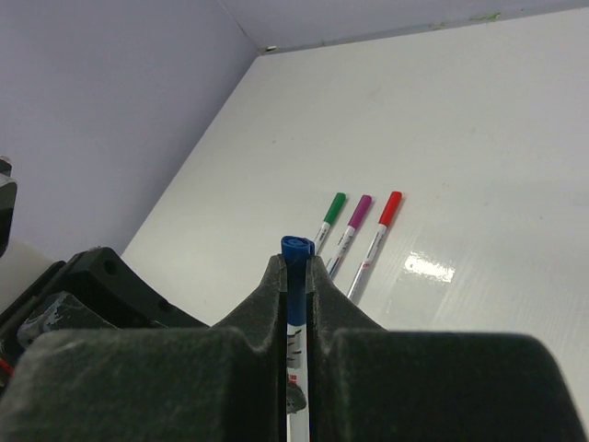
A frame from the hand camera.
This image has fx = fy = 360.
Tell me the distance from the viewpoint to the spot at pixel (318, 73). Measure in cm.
62.0 cm.

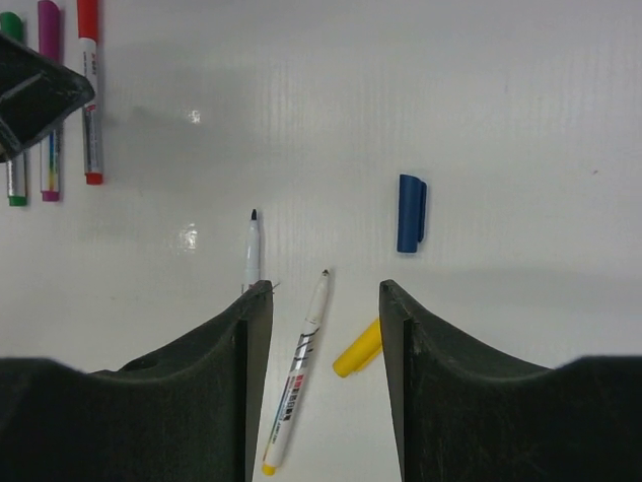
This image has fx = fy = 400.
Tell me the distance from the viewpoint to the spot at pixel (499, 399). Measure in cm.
4.6 cm.

